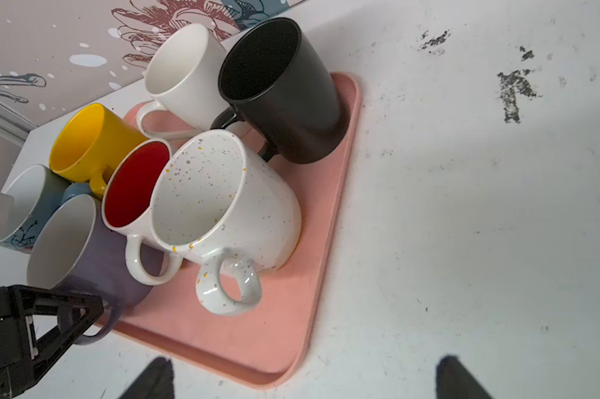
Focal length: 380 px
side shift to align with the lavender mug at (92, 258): left: 17.8 cm
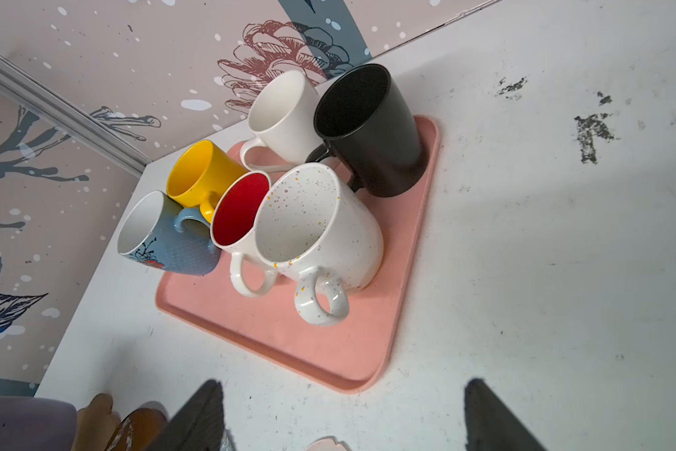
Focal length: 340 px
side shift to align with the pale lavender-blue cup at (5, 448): left: 33.0 cm
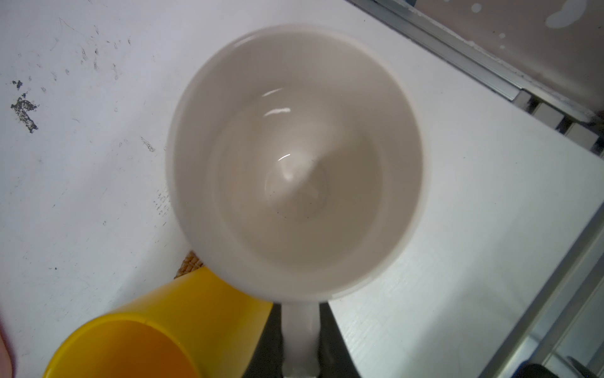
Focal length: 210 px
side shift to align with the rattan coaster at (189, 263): left: 9.6 cm
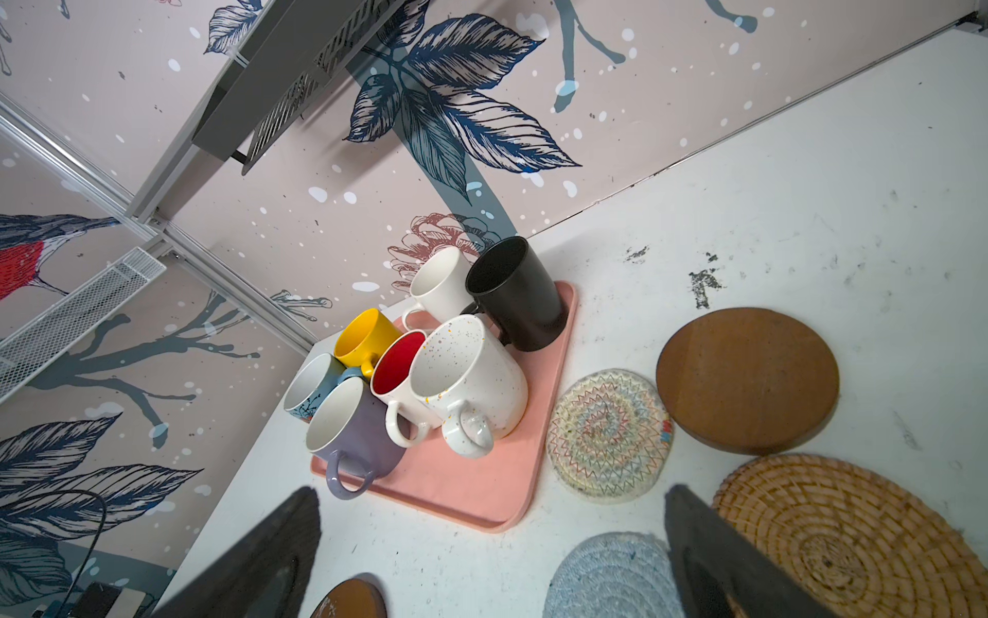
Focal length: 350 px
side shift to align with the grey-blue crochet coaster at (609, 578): right: 7.8 cm
